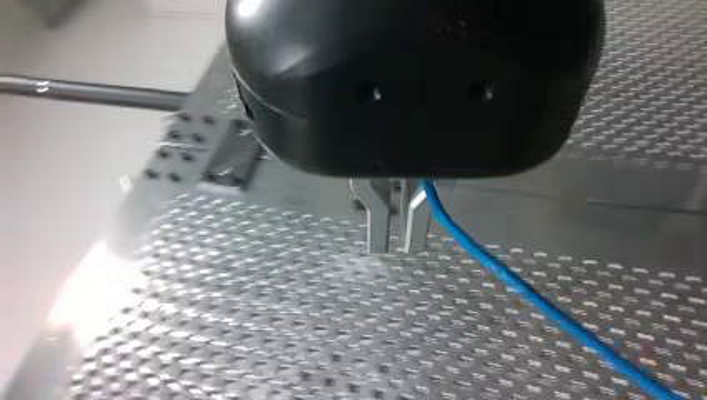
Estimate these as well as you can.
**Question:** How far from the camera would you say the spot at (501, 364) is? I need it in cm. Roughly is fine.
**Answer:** Depth: 39 centimetres.

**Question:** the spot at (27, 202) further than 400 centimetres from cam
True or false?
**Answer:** false

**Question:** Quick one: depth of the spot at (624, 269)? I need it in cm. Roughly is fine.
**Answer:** I'd say 43 centimetres.

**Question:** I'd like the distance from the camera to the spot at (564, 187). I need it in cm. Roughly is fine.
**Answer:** Roughly 48 centimetres.

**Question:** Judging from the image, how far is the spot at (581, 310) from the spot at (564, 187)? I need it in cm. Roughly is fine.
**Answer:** About 13 centimetres, straight-line.

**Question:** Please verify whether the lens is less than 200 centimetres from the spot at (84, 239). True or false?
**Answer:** true

